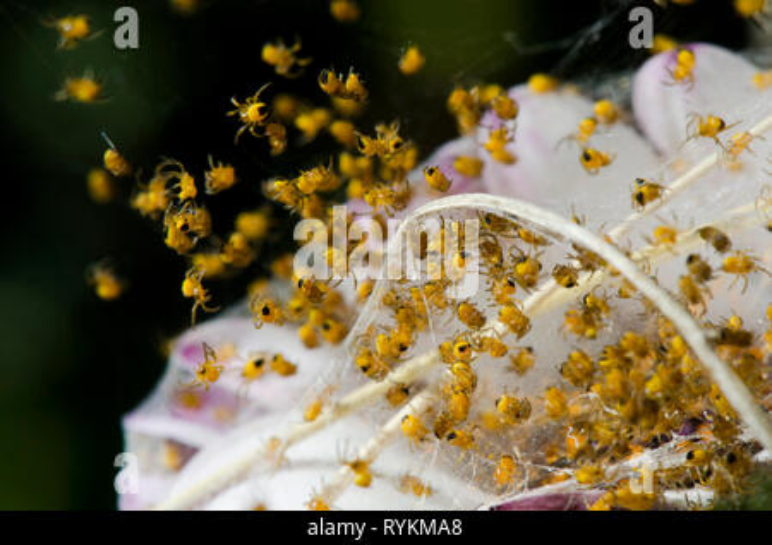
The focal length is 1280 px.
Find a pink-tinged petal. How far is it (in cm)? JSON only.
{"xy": [328, 465], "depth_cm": 6.1}
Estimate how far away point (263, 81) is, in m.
0.068
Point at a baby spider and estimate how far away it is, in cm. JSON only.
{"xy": [251, 113], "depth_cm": 6.0}
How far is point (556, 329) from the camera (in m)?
0.057
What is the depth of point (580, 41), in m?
0.069
